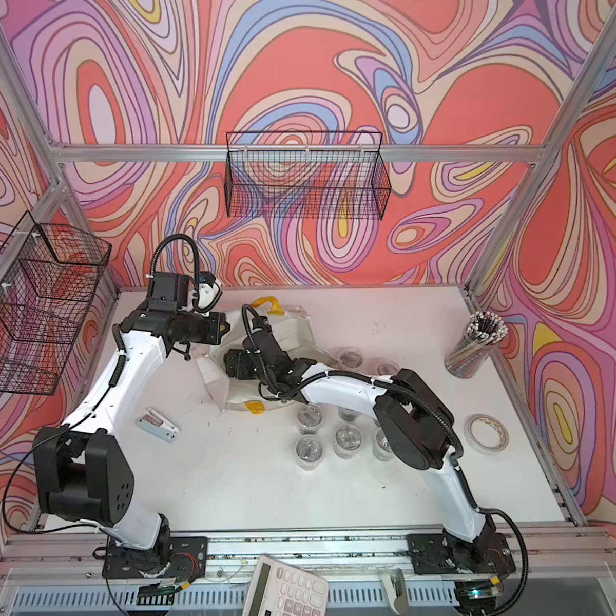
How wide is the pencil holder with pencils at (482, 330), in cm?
10.2
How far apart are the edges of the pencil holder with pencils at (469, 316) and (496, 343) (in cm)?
8.6
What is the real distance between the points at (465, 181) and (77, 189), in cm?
101.9
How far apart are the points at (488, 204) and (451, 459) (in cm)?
77.4
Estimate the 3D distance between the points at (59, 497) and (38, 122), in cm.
80.7
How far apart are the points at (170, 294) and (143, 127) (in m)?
0.488
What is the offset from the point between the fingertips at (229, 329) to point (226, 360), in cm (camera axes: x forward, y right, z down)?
1.1, -0.8, 6.9
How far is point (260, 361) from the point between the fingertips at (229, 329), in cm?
14.8
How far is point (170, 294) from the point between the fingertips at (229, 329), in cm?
22.3
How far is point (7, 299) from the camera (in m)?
0.736
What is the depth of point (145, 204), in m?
1.028
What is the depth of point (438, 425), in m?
0.485
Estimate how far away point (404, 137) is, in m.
0.904
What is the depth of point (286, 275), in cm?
123.8
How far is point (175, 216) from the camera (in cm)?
106.1
